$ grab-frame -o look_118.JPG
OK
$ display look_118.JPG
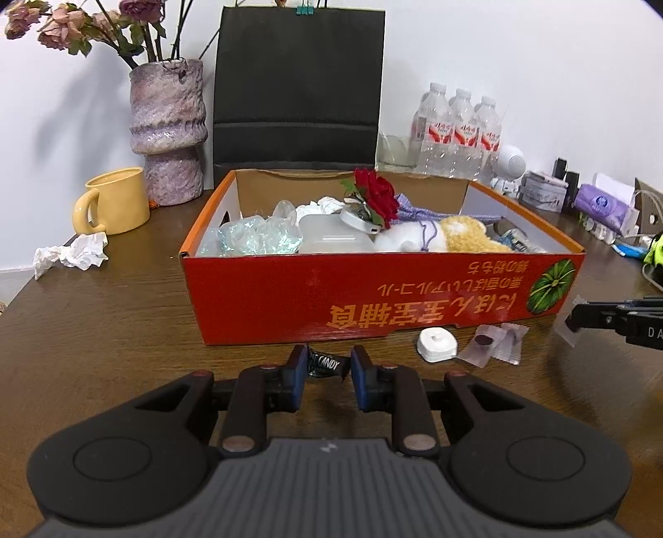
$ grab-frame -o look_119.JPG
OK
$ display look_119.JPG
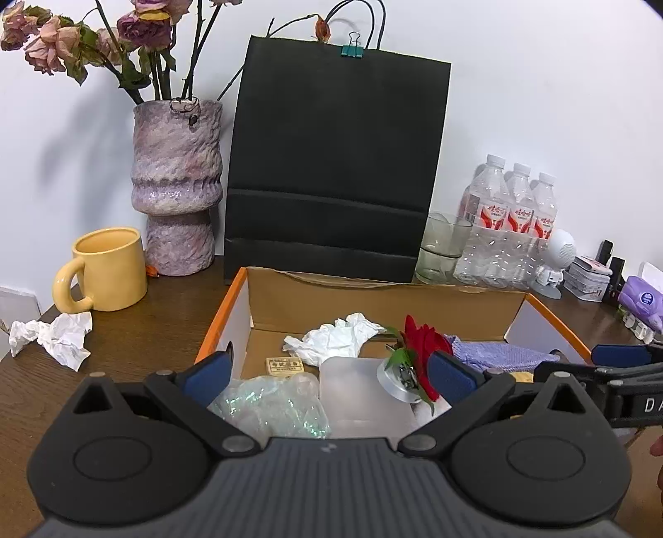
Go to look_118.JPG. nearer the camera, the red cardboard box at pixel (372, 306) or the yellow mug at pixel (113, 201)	The red cardboard box
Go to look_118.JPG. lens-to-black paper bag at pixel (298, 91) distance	39.2 cm
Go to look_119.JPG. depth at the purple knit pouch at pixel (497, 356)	24.5 cm
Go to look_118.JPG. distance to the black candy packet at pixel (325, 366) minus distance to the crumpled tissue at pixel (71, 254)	-11.7 cm
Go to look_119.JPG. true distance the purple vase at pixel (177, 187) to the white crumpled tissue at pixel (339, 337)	26.2 cm
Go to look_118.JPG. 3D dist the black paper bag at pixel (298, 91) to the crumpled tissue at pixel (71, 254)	37.6 cm
